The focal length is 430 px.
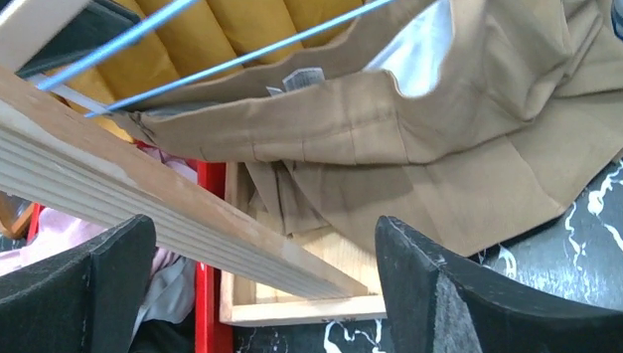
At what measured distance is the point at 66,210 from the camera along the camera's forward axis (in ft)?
0.544

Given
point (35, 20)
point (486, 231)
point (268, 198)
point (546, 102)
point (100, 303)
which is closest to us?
point (100, 303)

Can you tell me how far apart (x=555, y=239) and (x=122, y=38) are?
380mm

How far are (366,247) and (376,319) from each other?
0.231 feet

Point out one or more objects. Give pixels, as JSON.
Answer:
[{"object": "skirt", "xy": [439, 129]}, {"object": "hanger wires", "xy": [251, 56]}]

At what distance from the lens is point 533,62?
1.306ft

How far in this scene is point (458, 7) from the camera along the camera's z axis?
0.318 metres

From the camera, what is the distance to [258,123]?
387mm

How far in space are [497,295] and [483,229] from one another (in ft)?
1.061

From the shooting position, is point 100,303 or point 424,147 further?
point 424,147

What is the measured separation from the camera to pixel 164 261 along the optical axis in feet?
1.510

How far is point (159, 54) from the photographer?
0.415 m

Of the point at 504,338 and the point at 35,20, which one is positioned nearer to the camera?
the point at 504,338

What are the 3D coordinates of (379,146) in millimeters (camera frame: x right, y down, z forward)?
(60, -27, 392)

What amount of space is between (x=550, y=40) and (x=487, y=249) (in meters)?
0.194

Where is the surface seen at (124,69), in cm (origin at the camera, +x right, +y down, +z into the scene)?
(-18.9, -10.8, 42.2)

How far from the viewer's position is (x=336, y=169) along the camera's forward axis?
1.518 ft

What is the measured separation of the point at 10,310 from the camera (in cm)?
6.7
